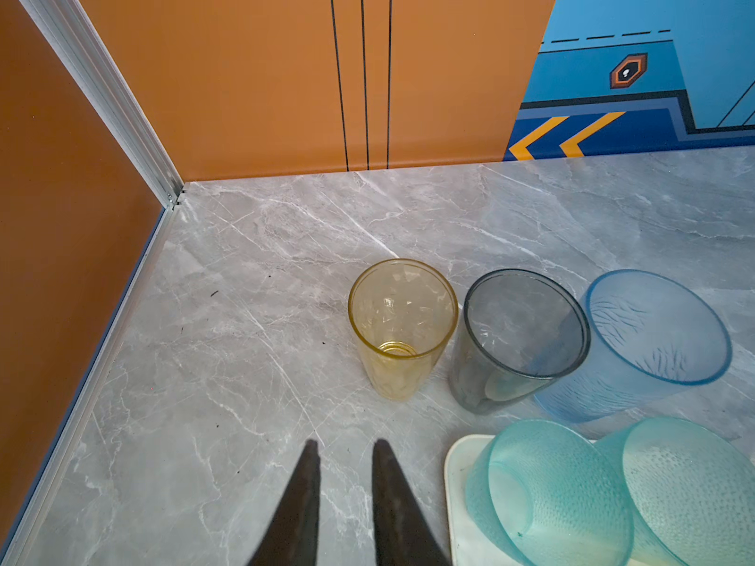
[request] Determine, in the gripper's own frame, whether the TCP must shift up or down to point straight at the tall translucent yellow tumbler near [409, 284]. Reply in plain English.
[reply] To aim directly at the tall translucent yellow tumbler near [409, 284], the end effector must shift, in its own frame, down.
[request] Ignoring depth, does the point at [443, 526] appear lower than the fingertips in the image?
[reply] Yes.
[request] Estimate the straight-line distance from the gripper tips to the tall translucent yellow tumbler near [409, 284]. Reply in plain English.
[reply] Measured at the fingertips, my distance to the tall translucent yellow tumbler near [409, 284] is 19.9 centimeters.
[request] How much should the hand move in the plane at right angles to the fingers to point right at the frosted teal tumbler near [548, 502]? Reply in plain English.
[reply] Relative to where the gripper currently aims, the frosted teal tumbler near [548, 502] lies 16.2 centimeters right and 17.3 centimeters down.
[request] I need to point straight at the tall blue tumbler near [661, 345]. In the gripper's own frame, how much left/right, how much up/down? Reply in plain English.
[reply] In the tool frame, pointing the fingers straight at the tall blue tumbler near [661, 345] calls for a shift of 24.6 centimeters right and 6.6 centimeters down.
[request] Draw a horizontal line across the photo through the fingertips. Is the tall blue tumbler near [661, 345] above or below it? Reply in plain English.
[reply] The tall blue tumbler near [661, 345] appears above the fingertips in the photo.
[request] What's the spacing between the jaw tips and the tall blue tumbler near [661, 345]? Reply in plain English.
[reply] The gap between the jaw tips and the tall blue tumbler near [661, 345] is about 28.7 centimeters.
